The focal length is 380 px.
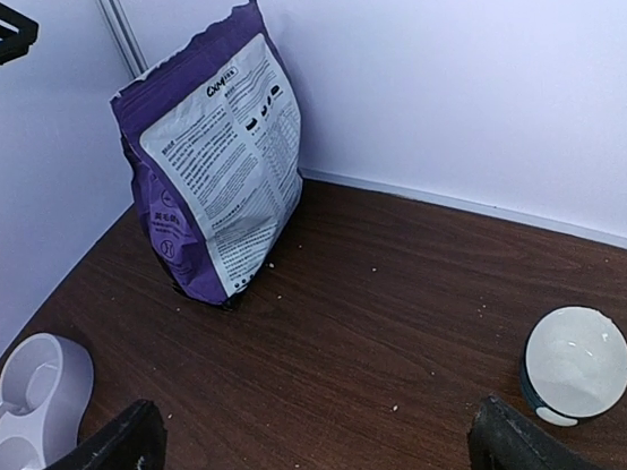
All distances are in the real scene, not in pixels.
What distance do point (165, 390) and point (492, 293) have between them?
1.330 feet

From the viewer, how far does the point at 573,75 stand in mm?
327

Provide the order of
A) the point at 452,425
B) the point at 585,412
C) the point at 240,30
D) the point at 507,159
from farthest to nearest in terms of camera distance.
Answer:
the point at 507,159, the point at 240,30, the point at 452,425, the point at 585,412

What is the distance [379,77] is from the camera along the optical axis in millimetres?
465

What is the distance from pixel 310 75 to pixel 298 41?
2.12 inches

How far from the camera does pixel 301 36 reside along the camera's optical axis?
47.4 cm

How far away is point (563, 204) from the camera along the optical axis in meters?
0.446

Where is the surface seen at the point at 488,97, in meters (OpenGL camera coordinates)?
(0.209, 0.161, -0.405)

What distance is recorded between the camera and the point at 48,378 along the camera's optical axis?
43.4 centimetres

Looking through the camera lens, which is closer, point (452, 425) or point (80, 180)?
point (452, 425)

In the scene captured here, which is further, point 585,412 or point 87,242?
point 87,242

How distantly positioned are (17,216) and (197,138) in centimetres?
45.7

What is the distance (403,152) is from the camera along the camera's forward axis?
533mm

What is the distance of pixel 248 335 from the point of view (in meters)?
0.450

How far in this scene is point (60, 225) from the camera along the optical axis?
624 millimetres

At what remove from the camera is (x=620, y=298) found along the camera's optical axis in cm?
35.8

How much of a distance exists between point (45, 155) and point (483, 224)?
73.0cm

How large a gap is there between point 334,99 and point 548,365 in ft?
1.425

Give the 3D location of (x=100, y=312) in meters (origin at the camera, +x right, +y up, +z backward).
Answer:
(-0.327, -0.121, -0.521)

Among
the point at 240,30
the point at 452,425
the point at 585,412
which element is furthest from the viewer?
the point at 240,30

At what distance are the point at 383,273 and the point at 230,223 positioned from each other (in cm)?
19.7

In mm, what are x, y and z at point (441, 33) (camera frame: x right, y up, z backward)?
(147, 228, -378)

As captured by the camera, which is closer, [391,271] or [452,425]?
[452,425]
